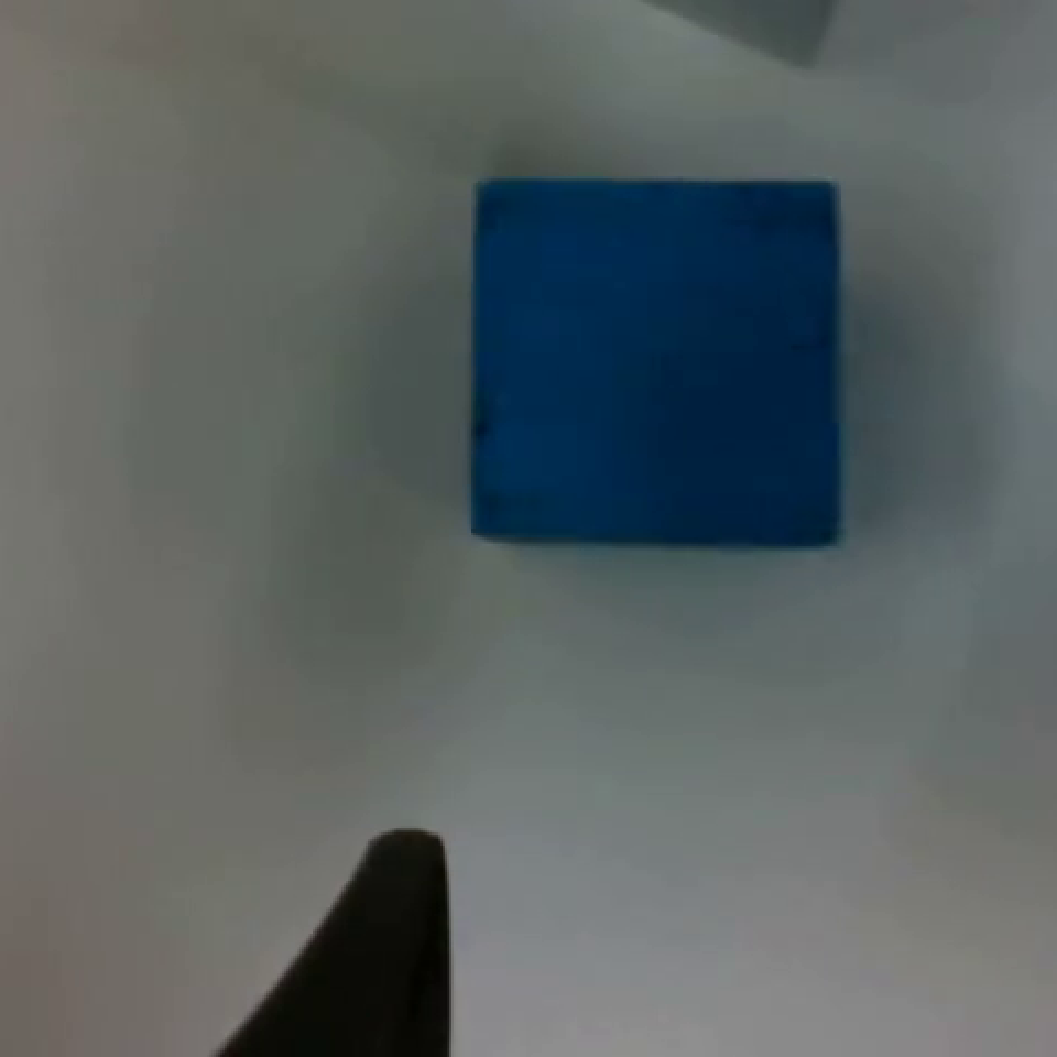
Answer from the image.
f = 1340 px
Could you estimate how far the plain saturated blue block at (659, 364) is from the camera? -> I'd say 18.0 centimeters.
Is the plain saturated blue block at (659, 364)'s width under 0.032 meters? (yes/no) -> No
